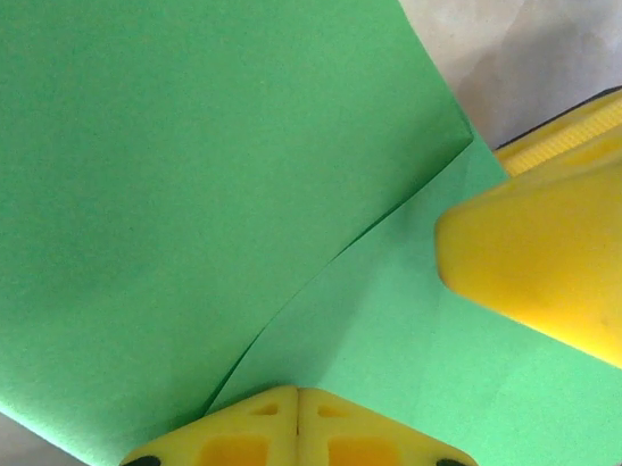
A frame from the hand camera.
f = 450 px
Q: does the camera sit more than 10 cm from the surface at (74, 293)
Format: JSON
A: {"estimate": false}
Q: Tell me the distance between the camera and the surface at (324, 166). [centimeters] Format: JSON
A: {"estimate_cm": 8.8}
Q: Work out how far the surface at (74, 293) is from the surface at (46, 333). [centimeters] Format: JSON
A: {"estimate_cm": 0.7}
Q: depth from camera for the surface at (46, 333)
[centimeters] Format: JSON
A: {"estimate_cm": 6.0}
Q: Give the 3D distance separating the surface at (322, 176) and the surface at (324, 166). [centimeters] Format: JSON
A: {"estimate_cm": 0.2}
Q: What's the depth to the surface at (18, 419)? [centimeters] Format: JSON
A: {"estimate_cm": 6.1}
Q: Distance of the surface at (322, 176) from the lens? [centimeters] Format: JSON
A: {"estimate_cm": 8.8}
